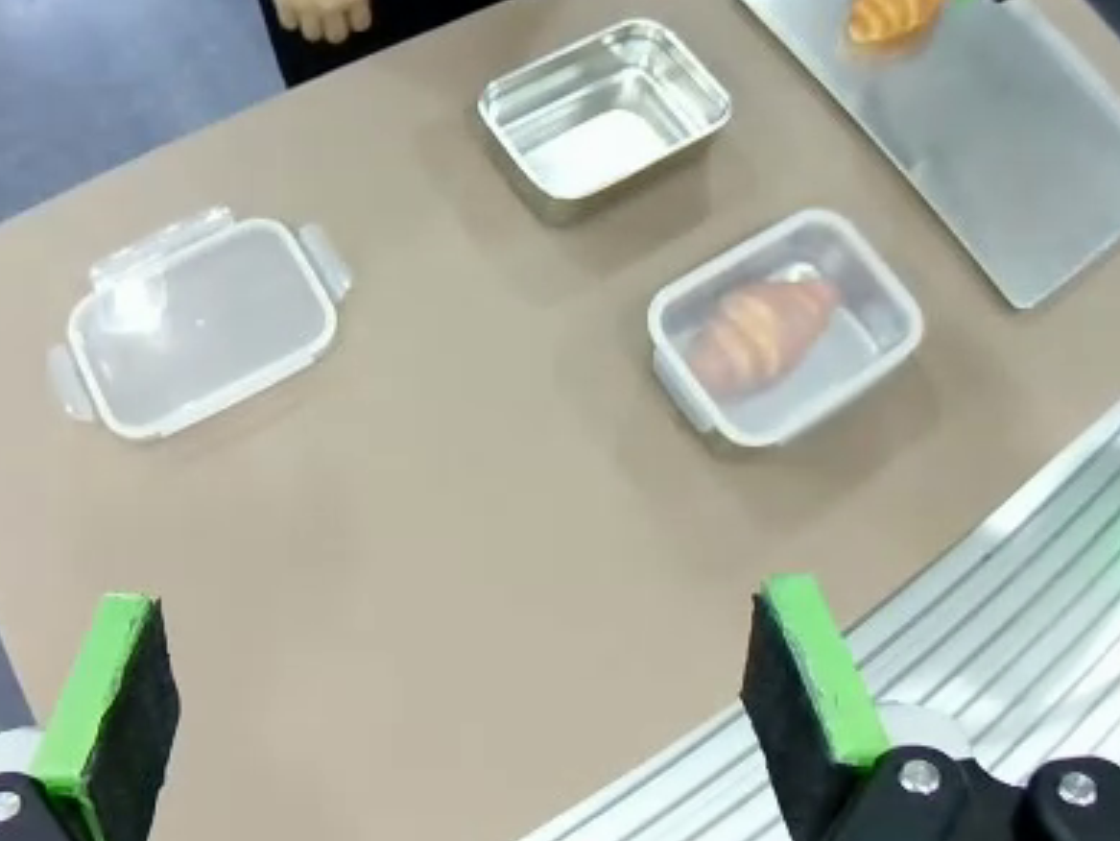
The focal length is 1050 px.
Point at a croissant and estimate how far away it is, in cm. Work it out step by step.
Pixel: (764, 329)
Endpoints: (728, 295), (797, 364)
Apparent size = sqrt((797 - 728)**2 + (364 - 295)**2) = 98 px
Real size ~ 7.3 cm
Depth = focal length * real size / apparent size = 1050 * 7.3 / 98 = 78.2 cm
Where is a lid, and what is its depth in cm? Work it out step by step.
Pixel: (202, 315)
Endpoints: (57, 387), (333, 249)
Apparent size = sqrt((333 - 57)**2 + (387 - 249)**2) = 309 px
Real size ~ 23.2 cm
Depth = focal length * real size / apparent size = 1050 * 23.2 / 309 = 78.8 cm
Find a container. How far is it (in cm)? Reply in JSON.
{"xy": [873, 335], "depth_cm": 75.0}
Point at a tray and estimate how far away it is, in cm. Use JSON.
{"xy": [1000, 122], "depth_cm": 88.4}
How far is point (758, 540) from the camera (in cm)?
70.4
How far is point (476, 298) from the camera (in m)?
0.782
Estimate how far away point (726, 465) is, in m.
0.729
